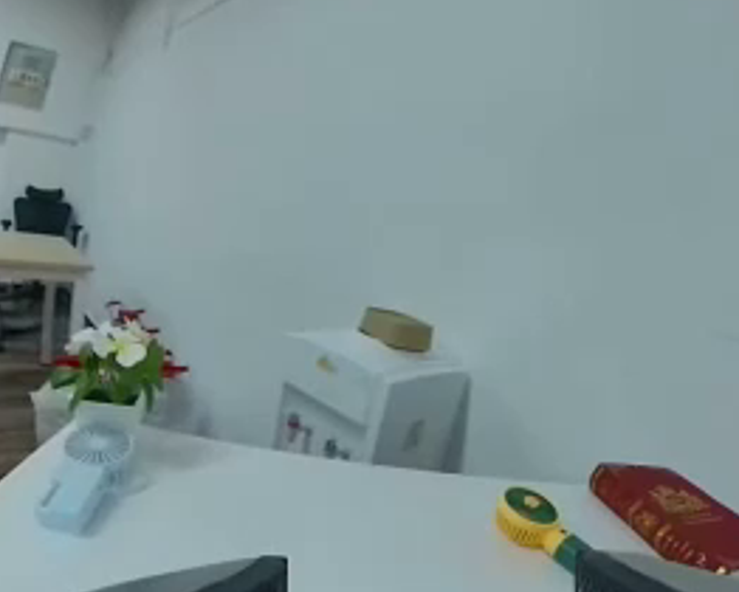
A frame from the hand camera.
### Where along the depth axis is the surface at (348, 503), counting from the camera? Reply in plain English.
From the viewpoint of this photo, the surface at (348, 503) is 45.9 cm away.

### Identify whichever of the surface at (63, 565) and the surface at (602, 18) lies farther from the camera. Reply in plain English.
Ranking the surface at (63, 565) and the surface at (602, 18) by depth, the farther comes out as the surface at (602, 18).

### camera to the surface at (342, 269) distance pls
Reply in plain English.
The camera sees the surface at (342, 269) at a depth of 124.8 cm.

